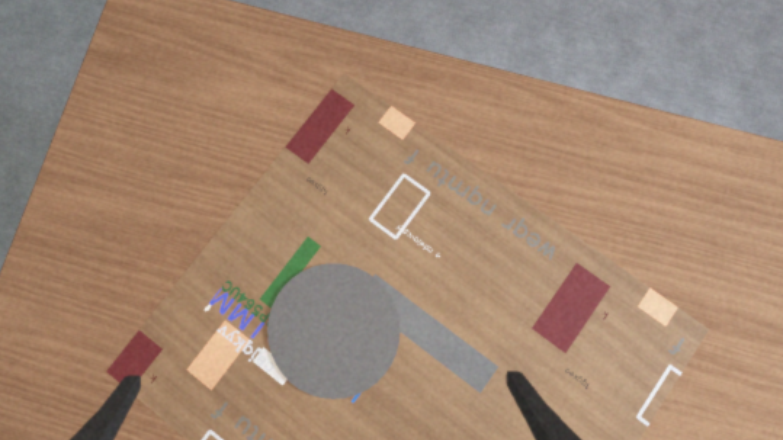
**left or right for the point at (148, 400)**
For the point at (148, 400), it's left.

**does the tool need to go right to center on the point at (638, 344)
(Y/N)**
Y

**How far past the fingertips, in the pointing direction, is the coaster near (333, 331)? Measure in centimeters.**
I'd say 27 cm.

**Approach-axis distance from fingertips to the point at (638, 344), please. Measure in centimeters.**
Still 26 cm.

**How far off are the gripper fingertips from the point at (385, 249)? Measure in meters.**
roughly 0.31 m

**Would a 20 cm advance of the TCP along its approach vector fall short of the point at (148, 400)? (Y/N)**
Y

